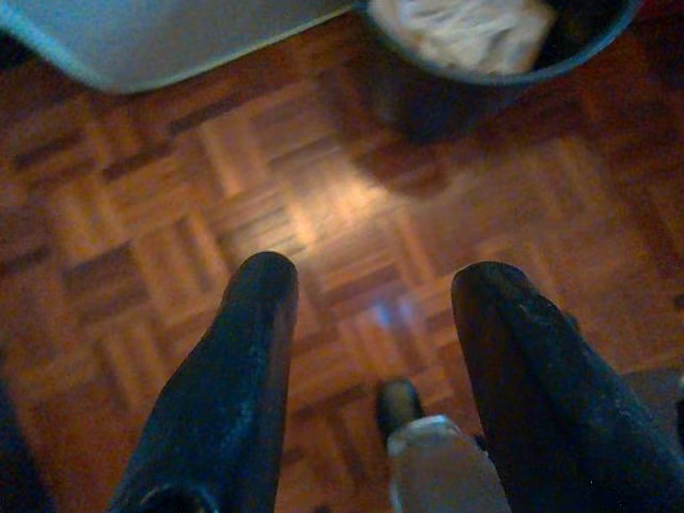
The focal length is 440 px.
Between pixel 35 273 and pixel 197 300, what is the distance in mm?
257

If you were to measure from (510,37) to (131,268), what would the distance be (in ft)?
1.97

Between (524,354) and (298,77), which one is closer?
(524,354)

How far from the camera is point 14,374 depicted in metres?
0.65

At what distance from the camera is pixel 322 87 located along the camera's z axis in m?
0.67

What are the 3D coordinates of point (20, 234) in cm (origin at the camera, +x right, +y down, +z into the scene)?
(-50.4, -3.7, 66.5)

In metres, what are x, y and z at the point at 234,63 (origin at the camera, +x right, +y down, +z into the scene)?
(-0.174, -0.305, 0.672)

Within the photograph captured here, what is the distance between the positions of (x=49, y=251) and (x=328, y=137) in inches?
18.32

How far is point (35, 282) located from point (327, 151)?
1.613ft

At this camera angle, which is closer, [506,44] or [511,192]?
[506,44]

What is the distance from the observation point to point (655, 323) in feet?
2.11

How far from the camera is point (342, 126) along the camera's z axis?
2.193 feet

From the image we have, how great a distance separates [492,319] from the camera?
0.08 metres

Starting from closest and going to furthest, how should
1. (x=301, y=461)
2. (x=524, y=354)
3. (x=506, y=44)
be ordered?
(x=524, y=354) < (x=506, y=44) < (x=301, y=461)

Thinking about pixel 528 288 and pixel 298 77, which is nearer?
pixel 528 288

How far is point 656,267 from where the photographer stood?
2.127ft

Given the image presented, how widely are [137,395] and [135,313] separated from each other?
0.12 meters

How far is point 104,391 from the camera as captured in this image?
644mm

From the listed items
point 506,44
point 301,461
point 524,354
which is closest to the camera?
point 524,354

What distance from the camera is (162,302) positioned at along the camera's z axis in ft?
2.14

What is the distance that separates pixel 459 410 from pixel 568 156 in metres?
0.42

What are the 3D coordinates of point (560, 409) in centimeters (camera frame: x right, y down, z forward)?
(3.0, 2.1, 5.9)

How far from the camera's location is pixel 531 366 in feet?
0.22
